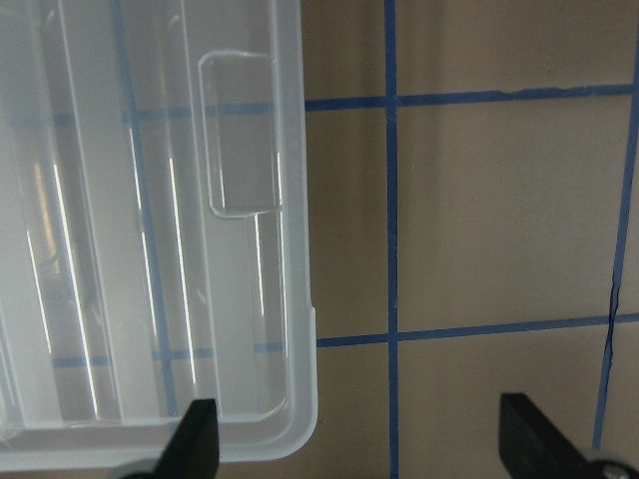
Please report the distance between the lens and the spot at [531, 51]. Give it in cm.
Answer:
The depth is 42.7 cm.
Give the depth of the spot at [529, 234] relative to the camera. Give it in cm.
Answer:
Roughly 47.3 cm from the viewpoint.
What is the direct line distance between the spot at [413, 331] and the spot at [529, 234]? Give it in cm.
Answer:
About 15.6 cm, straight-line.
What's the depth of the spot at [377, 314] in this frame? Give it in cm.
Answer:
48.6 cm or so.
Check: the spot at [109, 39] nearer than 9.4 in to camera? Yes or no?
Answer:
No.
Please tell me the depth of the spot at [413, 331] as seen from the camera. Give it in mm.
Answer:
Close to 494 mm.
